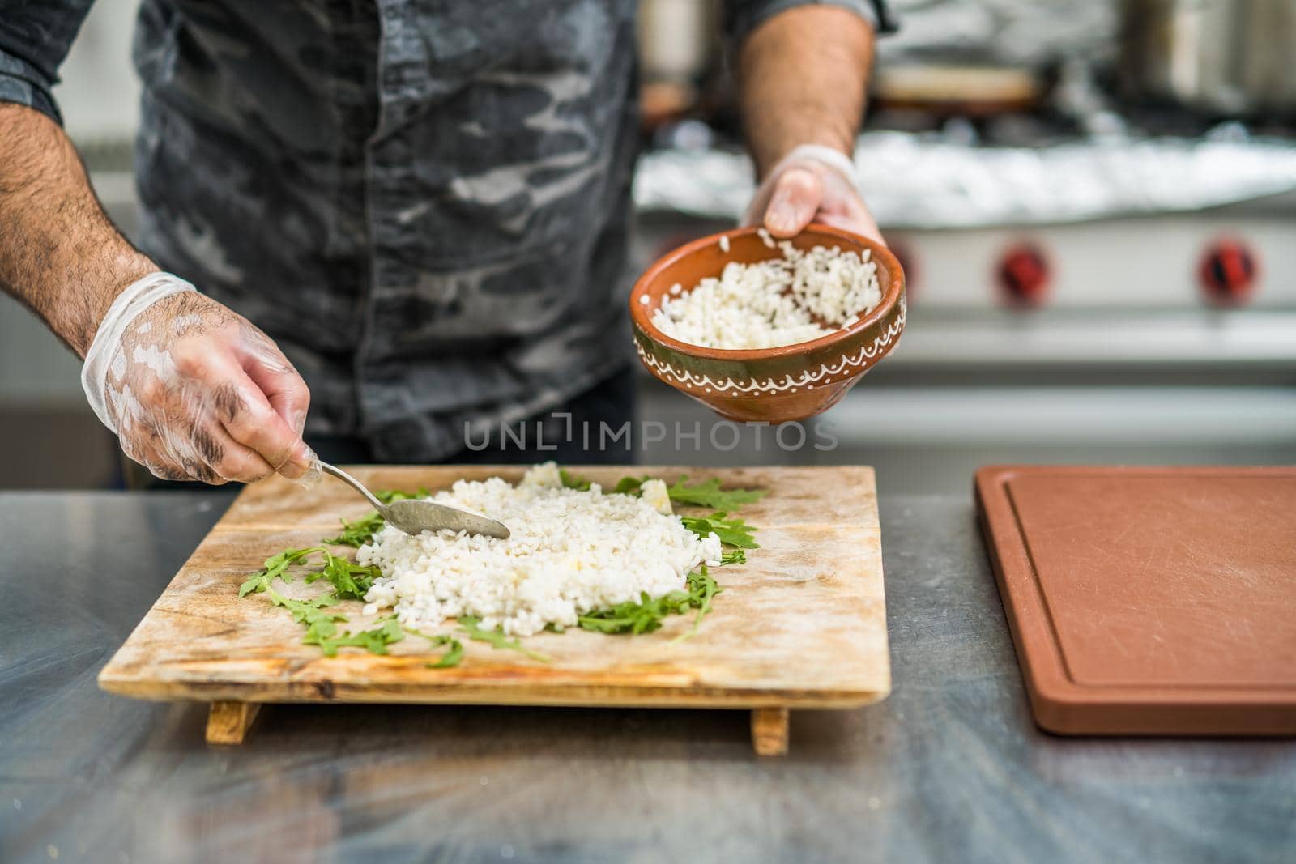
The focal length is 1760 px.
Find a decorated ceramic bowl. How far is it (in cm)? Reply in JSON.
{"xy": [765, 367], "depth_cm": 91.8}
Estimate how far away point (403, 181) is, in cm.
109.0
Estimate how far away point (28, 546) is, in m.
1.059
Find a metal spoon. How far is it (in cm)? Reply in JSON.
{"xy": [423, 512], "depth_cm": 94.1}
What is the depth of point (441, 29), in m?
1.050
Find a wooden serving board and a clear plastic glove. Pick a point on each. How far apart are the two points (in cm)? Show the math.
Wooden serving board: pixel (727, 661), depth ≈ 82.7 cm
Clear plastic glove: pixel (196, 388), depth ≈ 87.2 cm
Difference across the image ≈ 29.2 cm
Depth difference = 87.2 - 82.7 = 4.5 cm
Straight-line distance = √(difference across the image² + depth difference²) = √(29.2² + 4.5²) = 29.5 cm
